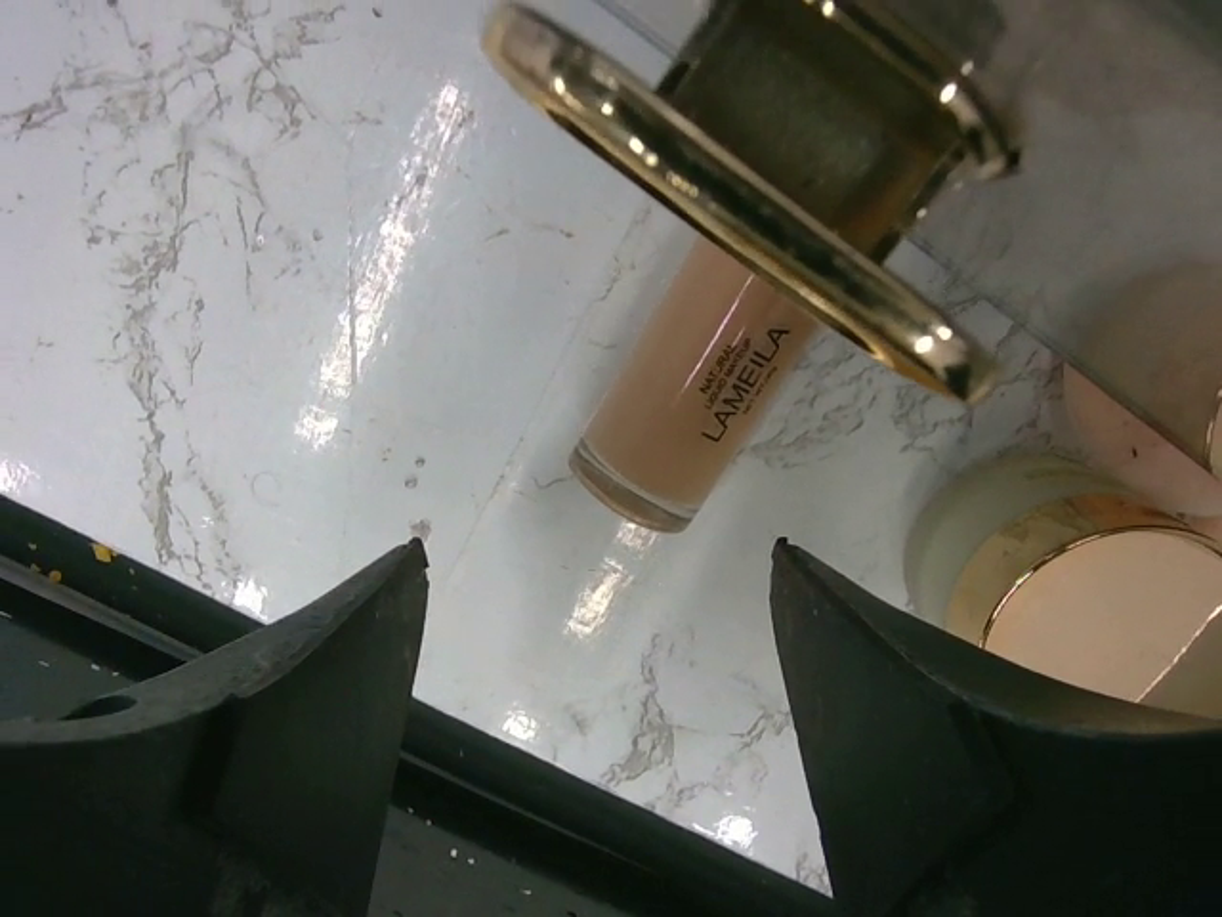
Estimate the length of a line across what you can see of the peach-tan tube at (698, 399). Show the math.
Physical size ≈ 2.9 cm
Edges: (633, 357), (750, 433)
Apparent size = √((750 - 633)² + (433 - 357)²) = 140 px
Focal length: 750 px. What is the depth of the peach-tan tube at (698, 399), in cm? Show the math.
Depth = focal length · physical size / apparent size = 750 · 2.9 / 140 = 15.5 cm
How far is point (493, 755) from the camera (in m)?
0.221
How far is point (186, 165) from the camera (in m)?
0.171
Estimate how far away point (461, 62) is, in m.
0.162
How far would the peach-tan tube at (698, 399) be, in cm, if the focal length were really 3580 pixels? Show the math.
Depth = focal length · physical size / apparent size = 3580 · 2.9 / 140 = 74.2 cm
